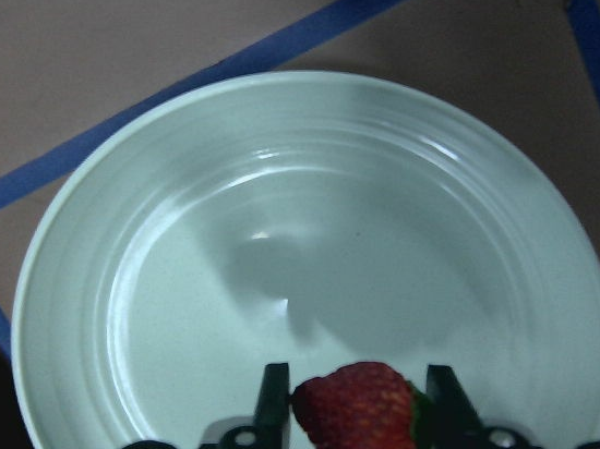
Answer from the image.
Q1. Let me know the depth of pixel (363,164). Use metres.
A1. 0.177 metres

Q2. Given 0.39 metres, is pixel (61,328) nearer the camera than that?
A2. yes

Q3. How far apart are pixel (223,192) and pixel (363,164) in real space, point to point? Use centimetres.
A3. 5.1 centimetres

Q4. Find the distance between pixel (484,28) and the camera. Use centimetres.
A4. 16.8 centimetres

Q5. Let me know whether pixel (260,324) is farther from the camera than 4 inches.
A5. yes

